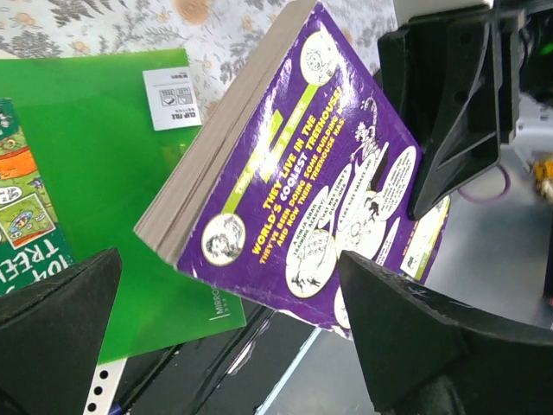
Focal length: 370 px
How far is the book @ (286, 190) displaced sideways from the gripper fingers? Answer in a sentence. The left/right gap between the gripper fingers and the book @ (286, 190) measures 2.7 cm to the right.
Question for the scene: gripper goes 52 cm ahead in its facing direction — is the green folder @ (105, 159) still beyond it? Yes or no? No.
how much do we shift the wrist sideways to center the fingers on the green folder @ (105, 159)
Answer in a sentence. The left-right offset of the green folder @ (105, 159) with respect to the end effector is 13.2 cm to the left.
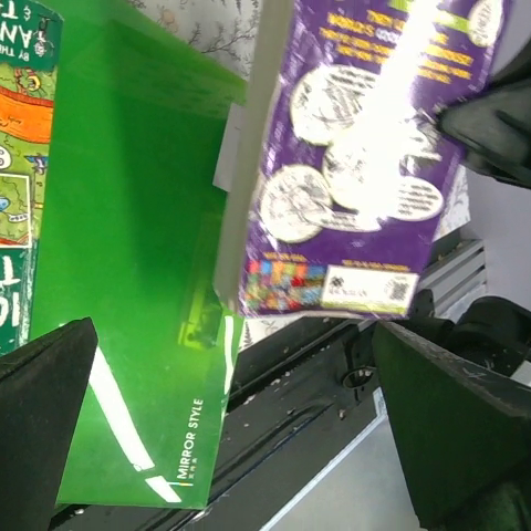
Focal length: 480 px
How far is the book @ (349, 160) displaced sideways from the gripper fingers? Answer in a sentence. The left/right gap between the gripper fingers and the book @ (349, 160) measures 6.2 cm to the right.
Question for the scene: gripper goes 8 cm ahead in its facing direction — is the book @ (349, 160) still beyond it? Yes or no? Yes.
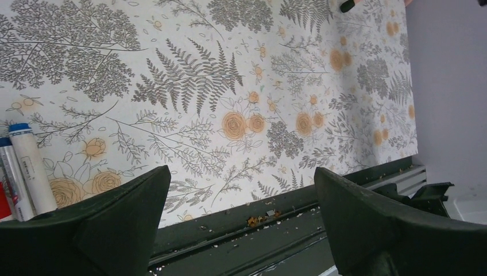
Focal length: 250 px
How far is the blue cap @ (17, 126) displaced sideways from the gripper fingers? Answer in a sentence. The left/right gap between the gripper fingers and the blue cap @ (17, 126) measures 19.2 cm to the left.
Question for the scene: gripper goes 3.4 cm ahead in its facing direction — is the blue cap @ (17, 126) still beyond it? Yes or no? Yes.
